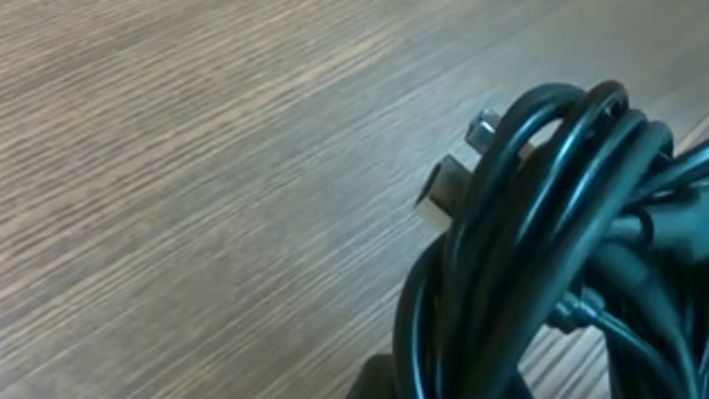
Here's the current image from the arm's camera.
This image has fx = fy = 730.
Q1. Estimate how far from the lens the surface at <324, 239> is.
A1. around 28.3 cm

Q2. The surface at <311, 395> is how far from the camera?
A2. around 26.4 cm

Q3. Measure the surface at <201, 119> to the surface at <333, 179>, straight line.
A3. around 5.5 cm

Q4. Can you estimate how far the surface at <94, 137> is from the surface at <311, 395>?
A4. around 11.9 cm

